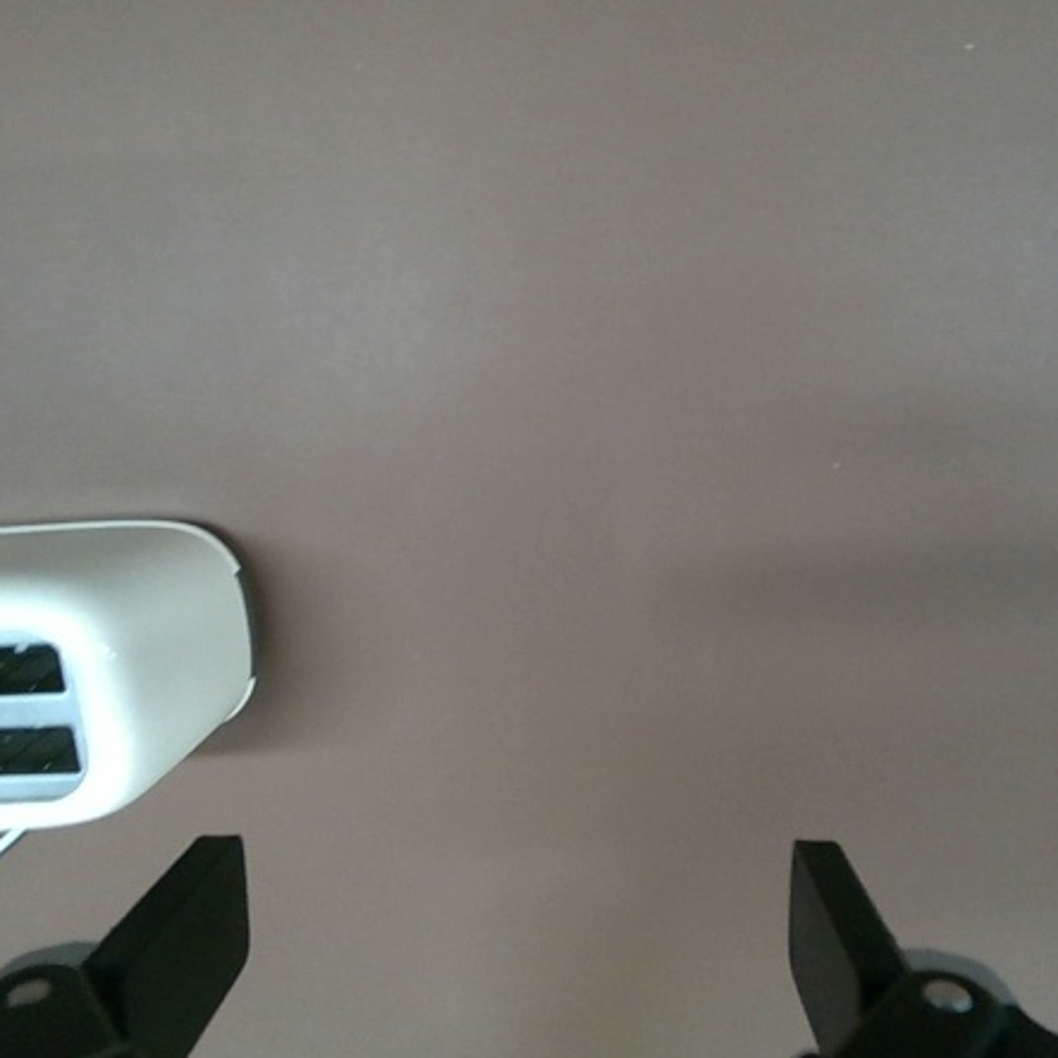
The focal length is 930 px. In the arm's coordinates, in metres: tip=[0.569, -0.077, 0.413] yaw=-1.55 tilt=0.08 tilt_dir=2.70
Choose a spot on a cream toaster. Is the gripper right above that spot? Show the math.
Cream toaster: pixel (32, 665)
Going straight down, the gripper lands at: (582, 539)
Error right in the image ≈ -0.289 m
Error up in the image ≈ -0.046 m
Image right, in the arm's axes = (cos(yaw), sin(yaw)) = (cos(-1.55), sin(-1.55)) = (0.021, -1.000)
Image up, in the arm's axes = (-sin(yaw), cos(yaw)) = (1.000, 0.021)
Move = error right * image right + error up * image up = -0.289 * (0.021, -1.000) + (-0.046) * (1.000, 0.021) = (-0.052, 0.288) m
Goal = tip + move = (0.569, -0.077) + (-0.052, 0.288) = (0.517, 0.211) m
Distance to move = sqrt((-0.052)^2 + 0.288^2) = 0.293 m
Lined up (within 0.02 m)? 0.293 >= 0.02, so no
